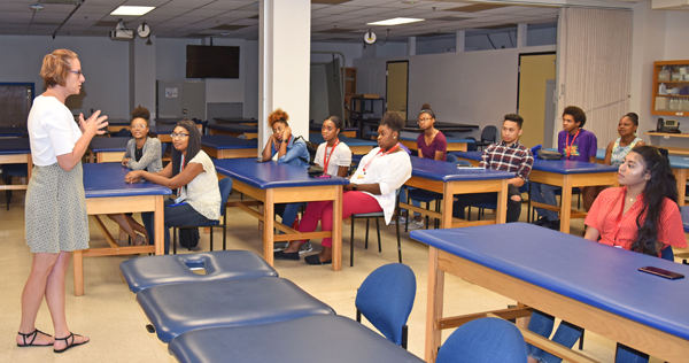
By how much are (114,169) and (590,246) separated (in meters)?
3.52

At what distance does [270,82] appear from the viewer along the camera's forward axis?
6438 mm

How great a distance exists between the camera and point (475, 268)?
2.34 metres

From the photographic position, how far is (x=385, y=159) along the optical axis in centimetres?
448

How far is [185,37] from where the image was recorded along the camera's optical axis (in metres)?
12.7

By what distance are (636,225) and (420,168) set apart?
7.96 feet

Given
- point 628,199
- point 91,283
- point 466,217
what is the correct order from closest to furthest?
point 628,199
point 91,283
point 466,217

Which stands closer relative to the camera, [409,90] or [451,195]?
[451,195]

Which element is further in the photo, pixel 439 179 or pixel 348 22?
pixel 348 22

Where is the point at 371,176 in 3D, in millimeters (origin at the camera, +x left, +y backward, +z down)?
(-204, -4578, -39)

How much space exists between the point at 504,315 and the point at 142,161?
3.09 m

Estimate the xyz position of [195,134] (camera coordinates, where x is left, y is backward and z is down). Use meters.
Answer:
(1.05, -4.27, -0.33)

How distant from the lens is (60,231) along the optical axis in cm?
281

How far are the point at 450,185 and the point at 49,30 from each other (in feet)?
30.6

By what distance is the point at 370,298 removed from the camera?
6.98 ft

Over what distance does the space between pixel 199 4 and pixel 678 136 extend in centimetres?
665

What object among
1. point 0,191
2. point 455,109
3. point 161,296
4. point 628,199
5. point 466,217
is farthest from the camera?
point 455,109

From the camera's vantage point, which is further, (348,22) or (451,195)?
(348,22)

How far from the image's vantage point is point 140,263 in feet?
7.22

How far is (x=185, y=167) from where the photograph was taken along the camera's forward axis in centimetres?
422

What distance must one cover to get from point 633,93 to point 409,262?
5348mm

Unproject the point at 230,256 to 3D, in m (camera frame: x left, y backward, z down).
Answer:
(0.45, -2.36, 0.29)

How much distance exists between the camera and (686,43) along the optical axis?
27.6 feet
